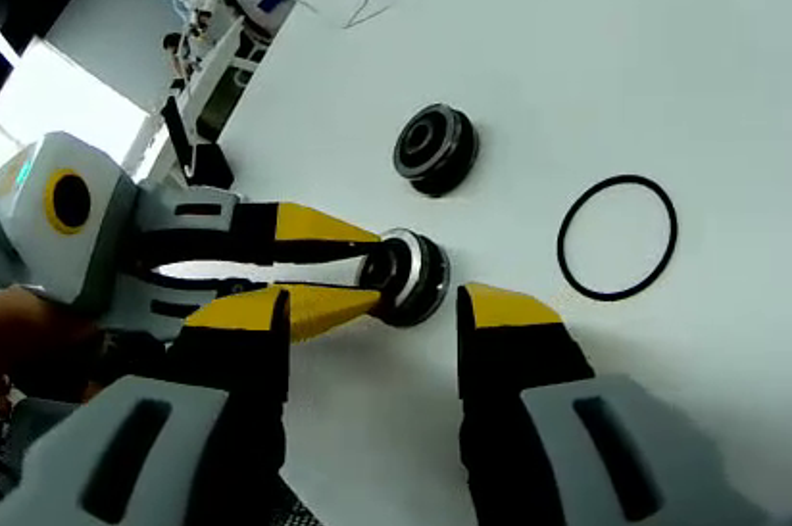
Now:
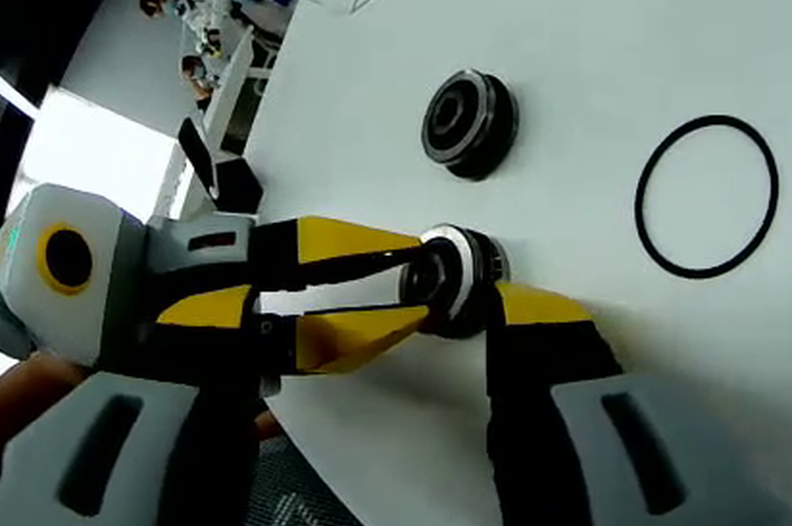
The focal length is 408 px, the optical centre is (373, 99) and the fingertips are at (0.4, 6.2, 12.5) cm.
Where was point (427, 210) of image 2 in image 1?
[388, 214]
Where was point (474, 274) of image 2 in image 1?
[420, 273]
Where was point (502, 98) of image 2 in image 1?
[467, 133]
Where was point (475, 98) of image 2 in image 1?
[444, 129]
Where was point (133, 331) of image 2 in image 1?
[114, 278]
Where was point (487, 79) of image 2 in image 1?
[457, 115]
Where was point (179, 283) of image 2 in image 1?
[163, 242]
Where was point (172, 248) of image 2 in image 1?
[159, 210]
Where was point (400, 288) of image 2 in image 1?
[357, 275]
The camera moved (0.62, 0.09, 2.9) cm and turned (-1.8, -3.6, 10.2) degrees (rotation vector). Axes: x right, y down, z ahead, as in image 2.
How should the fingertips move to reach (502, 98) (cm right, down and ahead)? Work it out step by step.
Match in image 1: (467, 133)
Lens distortion: small
Corrected for the turn = (467, 133) rotated by (1.8, 3.6, -10.2) degrees = (498, 101)
Parallax in x = 498 - 502 = -4 px, too small to triangulate
Estimated depth: about 15.3 cm
Right of the camera: about 5.0 cm
Down from the camera: about 0.0 cm
From the fingertips = (right, down, depth) - fingertips = (5.0, 0.0, 15.3) - (0.4, 6.2, 12.5) = (4.6, -6.2, 2.8) cm
Between the fingers? no
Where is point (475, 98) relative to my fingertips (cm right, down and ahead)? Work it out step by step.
Match in image 1: (444, 129)
Lens distortion: small
Corrected for the turn = (444, 129) rotated by (1.8, 3.6, -10.2) degrees = (474, 101)
Parallax in y = 101 - 98 = 3 px, too small to triangulate
Estimated depth: about 15.6 cm
Right of the camera = (x - centre x) * depth / focal length = (475 - 373) * 15.6 / 408 = 3.9 cm
Down from the camera = (y - centre y) * depth / focal length = (98 - 99) * 15.6 / 408 = 0.0 cm
From the fingertips = (right, down, depth) - fingertips = (3.9, 0.0, 15.6) - (0.4, 6.2, 12.5) = (3.5, -6.2, 3.1) cm
Between the fingers? no
